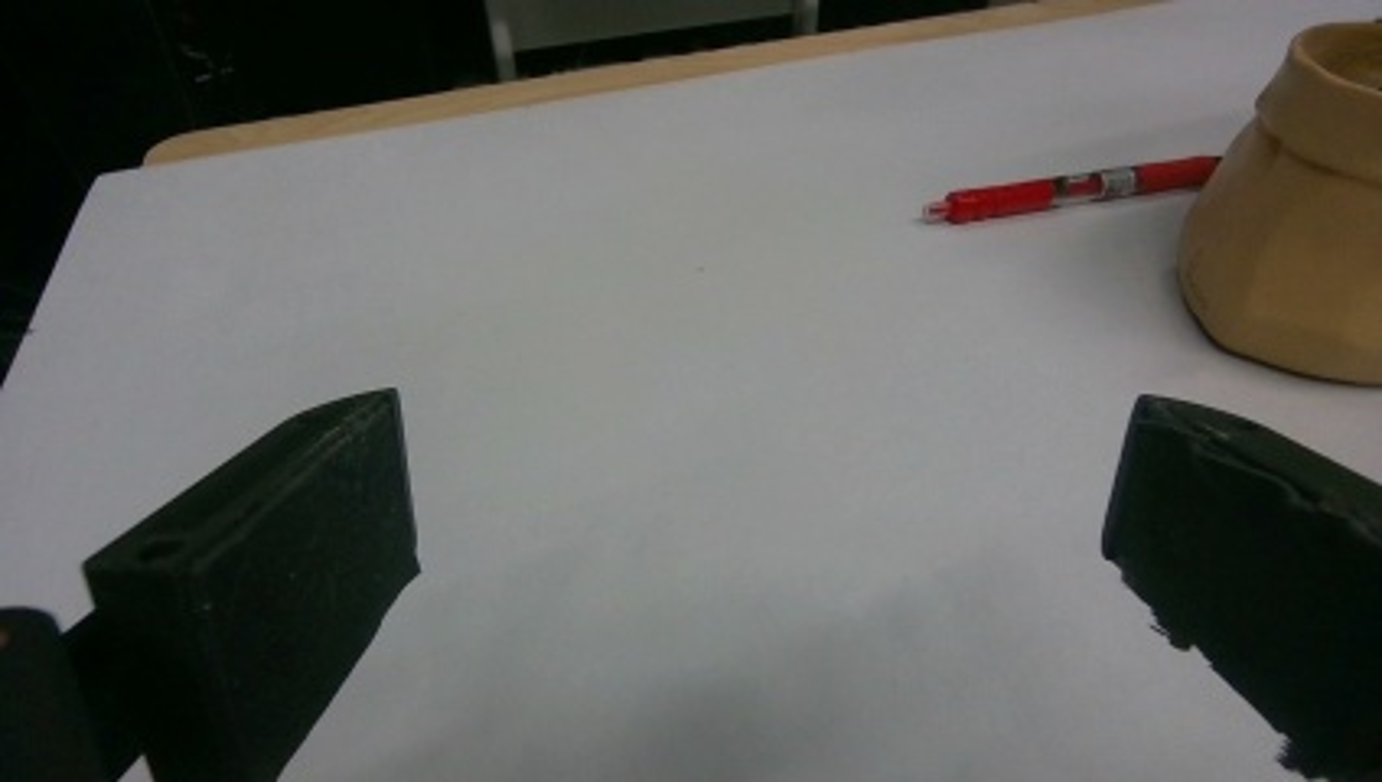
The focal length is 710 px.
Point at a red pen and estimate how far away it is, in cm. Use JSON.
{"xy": [1171, 174], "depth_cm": 29.7}
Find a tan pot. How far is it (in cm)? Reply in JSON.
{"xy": [1282, 223], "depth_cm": 19.9}
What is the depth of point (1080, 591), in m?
0.17
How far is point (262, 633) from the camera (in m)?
0.06
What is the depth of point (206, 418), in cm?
21.4
